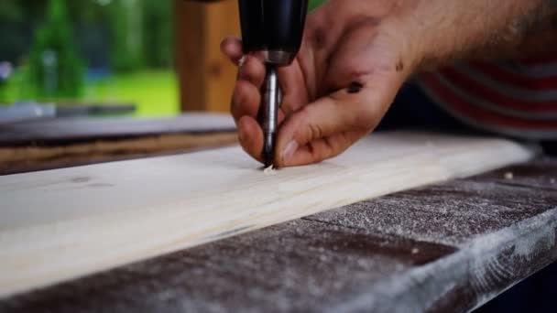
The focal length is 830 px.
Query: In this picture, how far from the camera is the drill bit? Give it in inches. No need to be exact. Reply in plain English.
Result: About 19 inches.
